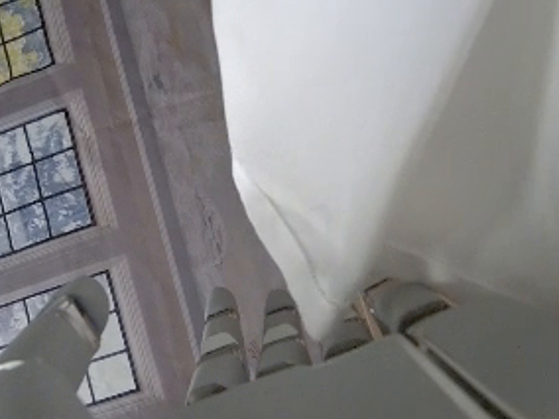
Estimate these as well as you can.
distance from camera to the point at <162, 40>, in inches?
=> It's 25.2 in away.
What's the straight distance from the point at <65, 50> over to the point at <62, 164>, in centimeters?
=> Best guess: 15.3 cm.
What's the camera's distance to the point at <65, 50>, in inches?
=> I'd estimate 24.6 in.
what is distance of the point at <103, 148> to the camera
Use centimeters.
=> Roughly 60.8 cm from the viewpoint.
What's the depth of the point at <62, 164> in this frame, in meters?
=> Its depth is about 0.602 m.
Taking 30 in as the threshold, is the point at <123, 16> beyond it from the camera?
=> No.
